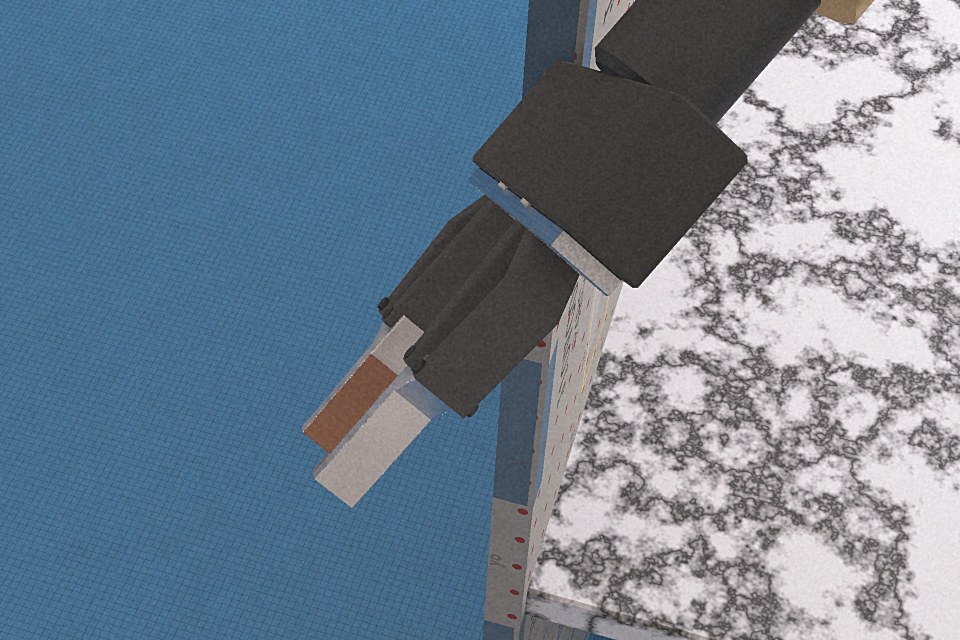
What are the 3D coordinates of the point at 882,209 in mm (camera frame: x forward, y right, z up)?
(1024, 259, 71)

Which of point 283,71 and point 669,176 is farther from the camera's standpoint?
point 283,71

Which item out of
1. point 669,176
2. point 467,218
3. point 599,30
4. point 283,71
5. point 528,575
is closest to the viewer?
point 669,176

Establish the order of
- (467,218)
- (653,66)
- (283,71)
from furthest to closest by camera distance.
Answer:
(283,71), (467,218), (653,66)

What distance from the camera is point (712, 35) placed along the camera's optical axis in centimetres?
45.1

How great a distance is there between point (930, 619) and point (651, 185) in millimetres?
516

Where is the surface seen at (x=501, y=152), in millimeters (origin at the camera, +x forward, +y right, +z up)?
(508, 7, 53)

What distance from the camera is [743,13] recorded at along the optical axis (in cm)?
45.1

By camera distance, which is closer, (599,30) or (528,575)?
(599,30)

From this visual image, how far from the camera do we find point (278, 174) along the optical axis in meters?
2.239

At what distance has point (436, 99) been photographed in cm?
234.3

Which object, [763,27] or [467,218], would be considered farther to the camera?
[467,218]

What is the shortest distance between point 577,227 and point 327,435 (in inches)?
5.23

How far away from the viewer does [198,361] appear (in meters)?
2.032

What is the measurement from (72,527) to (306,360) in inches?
14.21

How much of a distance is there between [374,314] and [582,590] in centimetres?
126.8

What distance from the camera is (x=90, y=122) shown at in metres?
2.291

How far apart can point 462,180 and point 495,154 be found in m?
1.737

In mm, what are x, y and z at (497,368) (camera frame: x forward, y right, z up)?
(433, 5, -13)

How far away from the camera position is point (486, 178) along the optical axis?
1.684 feet

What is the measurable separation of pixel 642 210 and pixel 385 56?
203.4cm

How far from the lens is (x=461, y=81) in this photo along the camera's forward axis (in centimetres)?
236.9

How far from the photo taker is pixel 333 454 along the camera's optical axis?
0.455 meters
